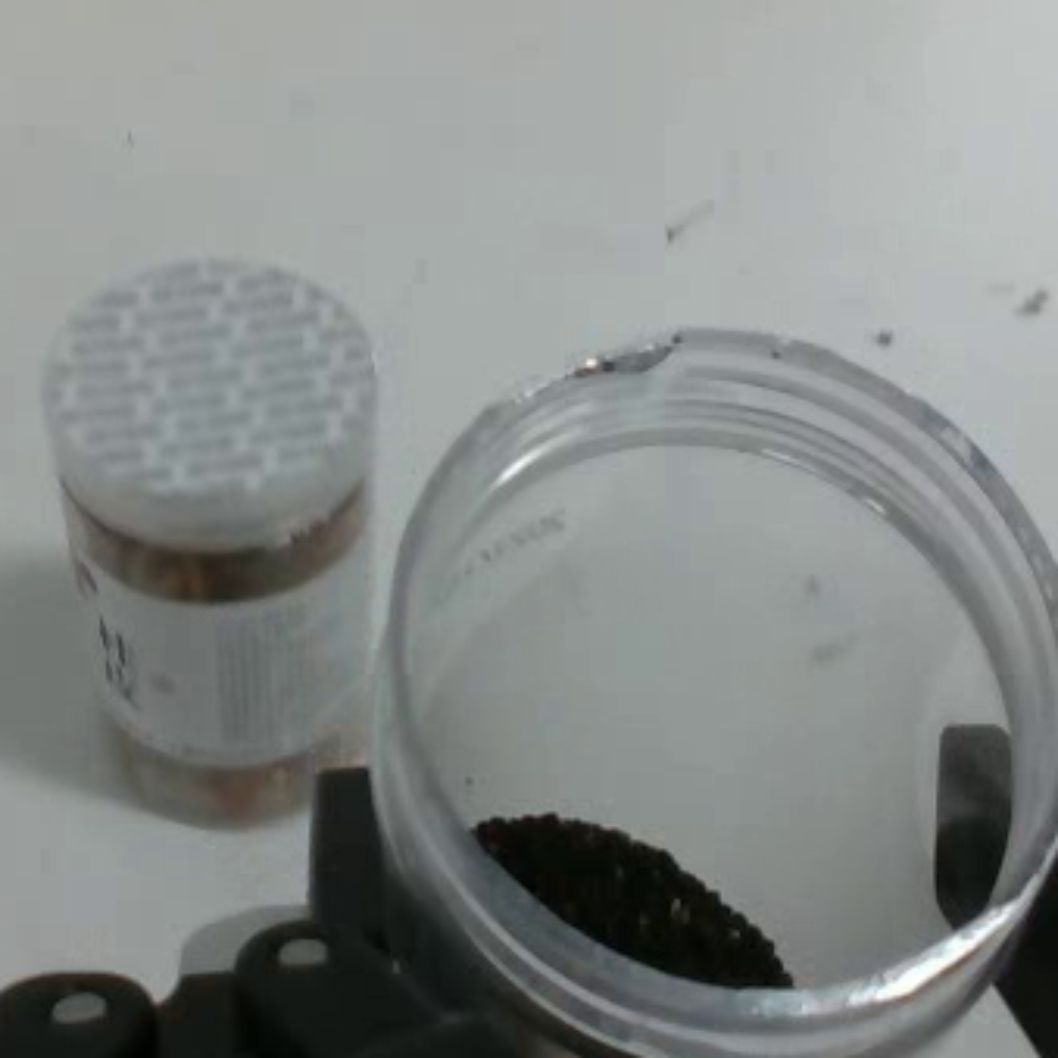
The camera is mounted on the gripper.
(1) Not the length, the width: how wide is the spice jar at (210, 388)? Answer in mm. Reply in plain English.
Solution: Just about 58 millimeters.
(2) Distance of the spice jar at (210, 388) from the lens? Answer in mm. Reply in plain English.
Solution: Looks like 354 millimeters.
